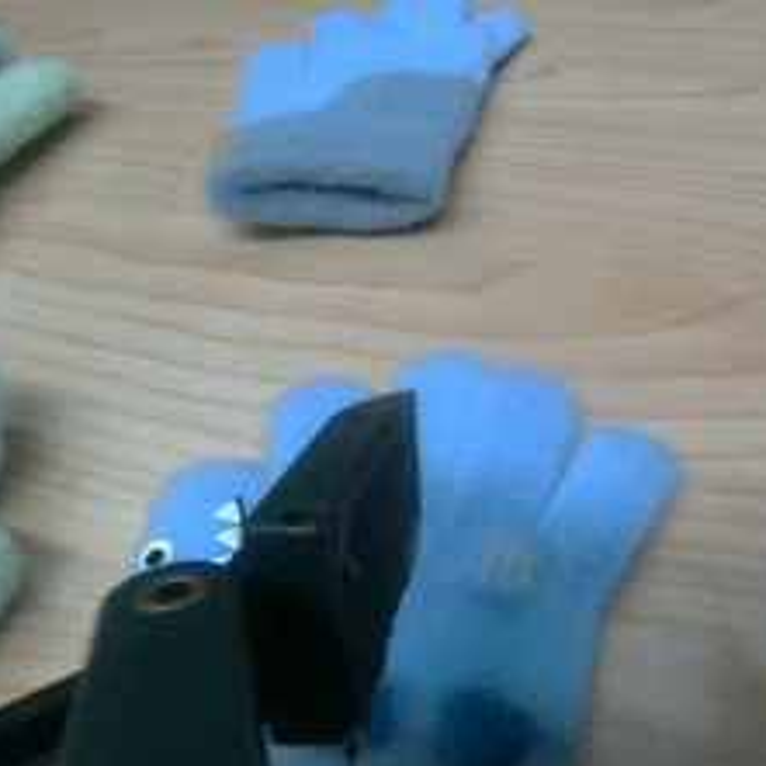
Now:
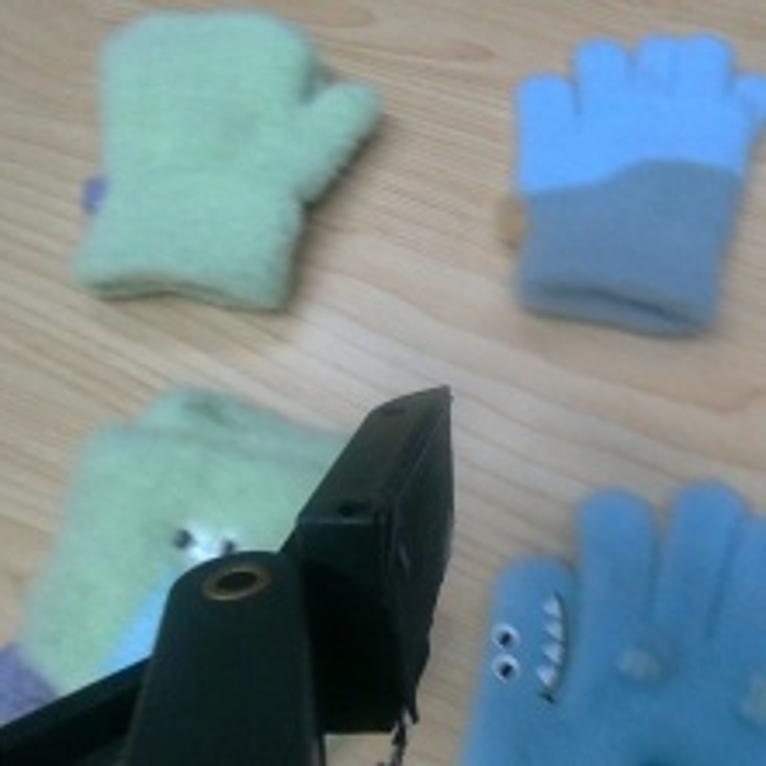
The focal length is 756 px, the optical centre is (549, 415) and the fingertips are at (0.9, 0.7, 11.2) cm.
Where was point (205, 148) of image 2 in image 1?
out of view
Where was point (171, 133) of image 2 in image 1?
out of view
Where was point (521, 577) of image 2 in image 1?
[188, 493]
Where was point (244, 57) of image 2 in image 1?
out of view
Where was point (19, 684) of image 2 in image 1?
out of view
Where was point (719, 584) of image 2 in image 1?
[451, 444]
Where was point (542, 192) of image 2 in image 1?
[258, 121]
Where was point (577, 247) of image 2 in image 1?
[277, 142]
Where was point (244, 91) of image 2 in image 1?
out of view
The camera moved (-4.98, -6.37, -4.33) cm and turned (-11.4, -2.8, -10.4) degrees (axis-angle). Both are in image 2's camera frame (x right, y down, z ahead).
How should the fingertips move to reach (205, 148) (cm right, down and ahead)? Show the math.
Same point in image 1: out of view, so can't triangulate
Estimated depth ≈ 22.2 cm
Right of the camera = (x - centre x) × depth / focal length = (205 - 549) × 22.2 / 756 = -10.1 cm
Down from the camera = (y - centre y) × depth / focal length = (148 - 415) × 22.2 / 756 = -7.8 cm
Offset = (right, down, depth) - fingertips = (-10.1, -7.8, 22.2) - (0.9, 0.7, 11.2) = (-11.0, -8.5, 11.0) cm
Between the fingers? no
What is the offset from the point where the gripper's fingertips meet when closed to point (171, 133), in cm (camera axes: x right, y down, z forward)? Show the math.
Same point in image 1: out of view, so can't triangulate
Estimated depth ≈ 22.6 cm
Right of the camera = (x - centre x) × depth / focal length = (171 - 549) × 22.6 / 756 = -11.3 cm
Down from the camera = (y - centre y) × depth / focal length = (133 - 415) × 22.6 / 756 = -8.4 cm
Offset = (right, down, depth) - fingertips = (-11.3, -8.4, 22.6) - (0.9, 0.7, 11.2) = (-12.2, -9.1, 11.4) cm
Between the fingers? no
